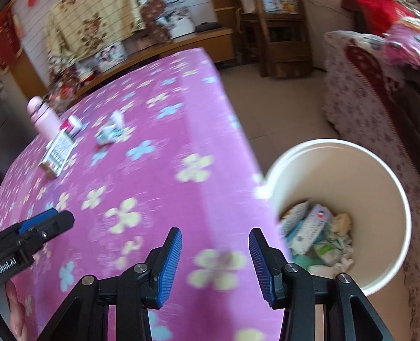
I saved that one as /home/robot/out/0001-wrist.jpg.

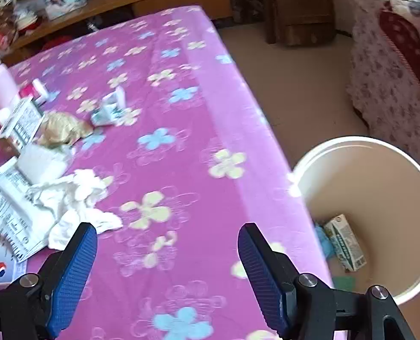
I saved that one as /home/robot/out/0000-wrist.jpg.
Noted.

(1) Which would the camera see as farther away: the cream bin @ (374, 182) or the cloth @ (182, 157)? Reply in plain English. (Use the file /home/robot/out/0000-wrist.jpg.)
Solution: The cream bin sits farther back.
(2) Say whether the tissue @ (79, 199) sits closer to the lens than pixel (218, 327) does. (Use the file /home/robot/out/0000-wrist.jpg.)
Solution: no
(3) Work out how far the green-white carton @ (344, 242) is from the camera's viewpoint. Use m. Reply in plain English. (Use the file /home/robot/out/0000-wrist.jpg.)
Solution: 0.466 m.
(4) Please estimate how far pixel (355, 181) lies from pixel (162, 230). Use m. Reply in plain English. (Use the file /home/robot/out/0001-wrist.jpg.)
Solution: That's roughly 0.359 m.
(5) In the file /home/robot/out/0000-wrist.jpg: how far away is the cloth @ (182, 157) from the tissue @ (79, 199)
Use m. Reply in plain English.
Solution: They're about 0.118 m apart.
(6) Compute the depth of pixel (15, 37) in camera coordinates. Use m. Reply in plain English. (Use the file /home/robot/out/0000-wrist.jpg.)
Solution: I'd estimate 1.067 m.
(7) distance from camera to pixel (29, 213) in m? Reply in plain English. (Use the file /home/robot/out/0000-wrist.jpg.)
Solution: I'd say 0.221 m.
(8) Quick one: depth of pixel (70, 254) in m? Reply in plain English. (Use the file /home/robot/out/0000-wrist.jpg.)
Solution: I'd estimate 0.082 m.
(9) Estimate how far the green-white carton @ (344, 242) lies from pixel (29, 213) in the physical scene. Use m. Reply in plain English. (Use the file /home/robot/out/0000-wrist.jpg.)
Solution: Around 0.528 m, point to point.
